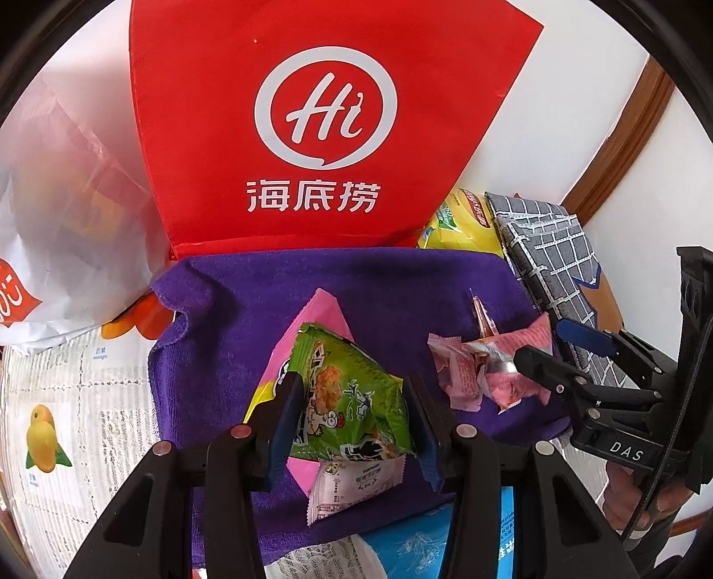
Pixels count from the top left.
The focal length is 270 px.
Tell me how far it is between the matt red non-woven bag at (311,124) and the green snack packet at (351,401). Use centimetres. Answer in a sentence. It's about 14.7 centimetres.
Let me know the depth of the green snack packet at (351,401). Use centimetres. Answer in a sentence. That's 9.7 centimetres.
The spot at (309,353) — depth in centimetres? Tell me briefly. Estimated at 12.3 centimetres.
